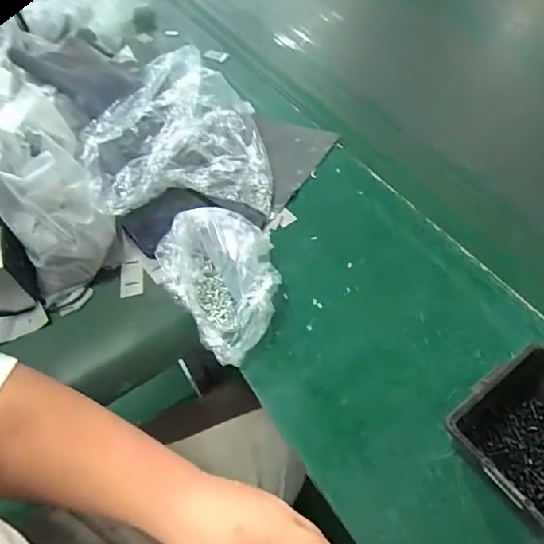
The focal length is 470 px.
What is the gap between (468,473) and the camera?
1.348 ft

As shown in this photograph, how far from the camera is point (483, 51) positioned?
3.922 feet

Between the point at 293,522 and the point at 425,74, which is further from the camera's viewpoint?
the point at 425,74

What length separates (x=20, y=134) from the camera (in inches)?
18.93

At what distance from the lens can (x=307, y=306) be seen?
50.5 cm

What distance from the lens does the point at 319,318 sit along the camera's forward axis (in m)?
0.50

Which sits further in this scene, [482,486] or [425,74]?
[425,74]

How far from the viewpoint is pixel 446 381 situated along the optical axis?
1.486 ft

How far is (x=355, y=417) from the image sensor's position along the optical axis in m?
0.44

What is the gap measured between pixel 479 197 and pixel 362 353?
1.09 meters

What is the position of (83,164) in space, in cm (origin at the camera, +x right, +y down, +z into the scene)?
(-20.9, -11.9, 52.0)

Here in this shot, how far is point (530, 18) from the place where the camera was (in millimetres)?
1129

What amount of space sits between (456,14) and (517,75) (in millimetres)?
234

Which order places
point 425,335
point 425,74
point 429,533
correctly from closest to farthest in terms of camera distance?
point 429,533 → point 425,335 → point 425,74

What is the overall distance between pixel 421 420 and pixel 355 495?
93 mm

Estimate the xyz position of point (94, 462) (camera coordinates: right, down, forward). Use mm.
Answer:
(-142, 152, 376)

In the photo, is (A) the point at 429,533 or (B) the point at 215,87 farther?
(B) the point at 215,87

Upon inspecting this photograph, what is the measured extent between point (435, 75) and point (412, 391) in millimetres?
1118

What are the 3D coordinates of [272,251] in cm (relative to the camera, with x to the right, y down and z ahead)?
(0.0, -2.4, 55.9)

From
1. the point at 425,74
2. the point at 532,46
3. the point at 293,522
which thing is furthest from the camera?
the point at 425,74

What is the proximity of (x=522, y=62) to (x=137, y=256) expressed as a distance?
3.699 feet

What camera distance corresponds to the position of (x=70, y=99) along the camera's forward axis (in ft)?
1.93

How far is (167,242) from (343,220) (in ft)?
0.70
